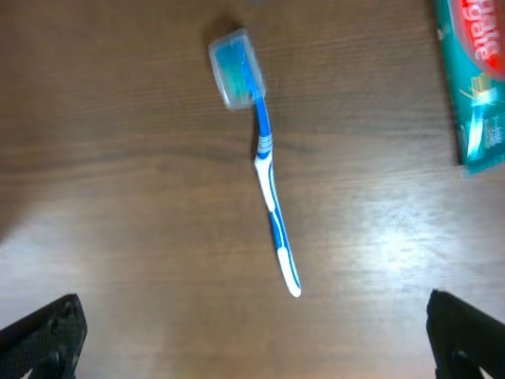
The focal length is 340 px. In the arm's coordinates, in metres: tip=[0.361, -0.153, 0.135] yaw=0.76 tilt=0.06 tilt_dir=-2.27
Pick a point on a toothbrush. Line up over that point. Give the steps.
Toothbrush: pixel (237, 73)
Going straight down, the gripper lands at: (261, 154)
Error right in the picture ~ -0.014 m
Error up in the picture ~ 0.049 m
Picture right, in the arm's axes = (cos(yaw), sin(yaw)) = (cos(0.76), sin(0.76)) = (0.725, 0.689)
Picture up, in the arm's axes = (-sin(yaw), cos(yaw)) = (-0.689, 0.725)
Move = error right * picture right + error up * picture up = -0.014 * (0.725, 0.689) + 0.049 * (-0.689, 0.725) = (-0.044, 0.026) m
Target = tip + move = (0.361, -0.153) + (-0.044, 0.026) = (0.317, -0.127) m
Distance to move = sqrt((-0.044)**2 + 0.026**2) = 0.051 m
Lined up already (within 0.02 m)? 0.051 >= 0.02, so no
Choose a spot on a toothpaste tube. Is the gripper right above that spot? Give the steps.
Toothpaste tube: pixel (468, 17)
Going straight down, the gripper lands at: (261, 154)
Error right in the picture ~ 0.098 m
Error up in the picture ~ 0.077 m
Picture right, in the arm's axes = (cos(yaw), sin(yaw)) = (cos(0.76), sin(0.76)) = (0.725, 0.689)
Picture up, in the arm's axes = (-sin(yaw), cos(yaw)) = (-0.689, 0.725)
Move = error right * picture right + error up * picture up = 0.098 * (0.725, 0.689) + 0.077 * (-0.689, 0.725) = (0.018, 0.123) m
Target = tip + move = (0.361, -0.153) + (0.018, 0.123) = (0.379, -0.030) m
Distance to move = sqrt(0.018**2 + 0.123**2) = 0.124 m
Lined up (within 0.02 m)? 0.124 >= 0.02, so no
